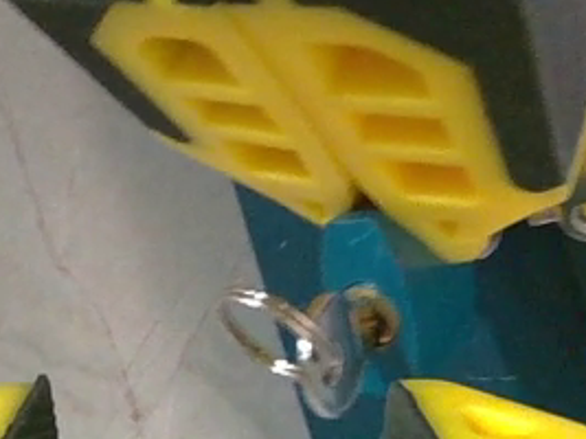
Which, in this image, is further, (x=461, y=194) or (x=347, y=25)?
(x=461, y=194)

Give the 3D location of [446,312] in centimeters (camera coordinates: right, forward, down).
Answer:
(2.1, 12.5, 1.3)

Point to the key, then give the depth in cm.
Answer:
(341, 336), 10.7 cm

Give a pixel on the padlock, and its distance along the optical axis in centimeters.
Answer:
(356, 255), 10.8 centimeters

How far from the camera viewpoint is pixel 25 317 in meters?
0.17

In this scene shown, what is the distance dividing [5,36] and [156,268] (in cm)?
6.2

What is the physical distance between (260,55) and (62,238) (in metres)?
0.12

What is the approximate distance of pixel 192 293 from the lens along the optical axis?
8.01 inches

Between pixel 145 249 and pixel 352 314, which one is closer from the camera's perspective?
pixel 352 314

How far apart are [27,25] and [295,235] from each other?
0.08m

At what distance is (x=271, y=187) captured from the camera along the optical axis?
4.29 inches

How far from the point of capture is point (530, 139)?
77 mm

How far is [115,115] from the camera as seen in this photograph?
0.634 feet

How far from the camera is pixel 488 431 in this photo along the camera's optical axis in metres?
0.08

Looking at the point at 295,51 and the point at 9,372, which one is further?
the point at 9,372

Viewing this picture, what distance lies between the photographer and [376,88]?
76 mm

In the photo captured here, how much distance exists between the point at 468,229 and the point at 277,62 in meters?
0.04

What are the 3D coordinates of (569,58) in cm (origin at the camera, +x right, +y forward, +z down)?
(2.3, 7.3, -1.4)

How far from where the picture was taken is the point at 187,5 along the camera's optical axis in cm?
7.2
